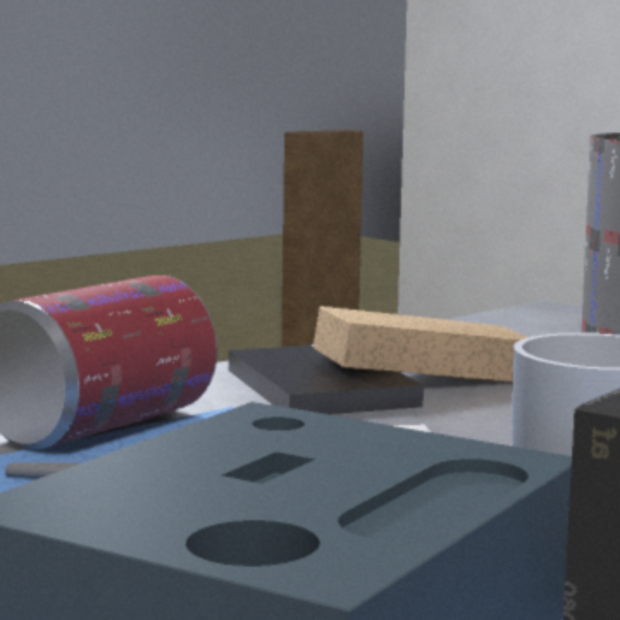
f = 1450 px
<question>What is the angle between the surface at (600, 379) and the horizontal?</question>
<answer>Around 89 degrees</answer>
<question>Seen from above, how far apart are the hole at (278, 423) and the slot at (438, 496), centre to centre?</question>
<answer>Around 10.3 centimetres</answer>
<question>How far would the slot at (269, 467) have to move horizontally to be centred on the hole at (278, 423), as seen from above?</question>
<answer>Around 5.7 centimetres</answer>
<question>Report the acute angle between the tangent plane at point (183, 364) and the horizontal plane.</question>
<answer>Around 87 degrees</answer>
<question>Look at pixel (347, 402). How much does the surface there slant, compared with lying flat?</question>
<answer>Around 90 degrees</answer>
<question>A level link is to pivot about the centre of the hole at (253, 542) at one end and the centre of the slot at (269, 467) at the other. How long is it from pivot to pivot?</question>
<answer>Around 7.5 centimetres</answer>
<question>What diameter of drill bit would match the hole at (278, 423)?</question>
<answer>Around 2.0 centimetres</answer>
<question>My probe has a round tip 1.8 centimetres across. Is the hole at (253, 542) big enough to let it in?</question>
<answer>Yes</answer>
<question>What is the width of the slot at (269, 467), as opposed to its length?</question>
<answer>Around 1.7 centimetres</answer>
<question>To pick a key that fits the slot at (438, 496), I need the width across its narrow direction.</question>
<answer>Around 3.5 centimetres</answer>
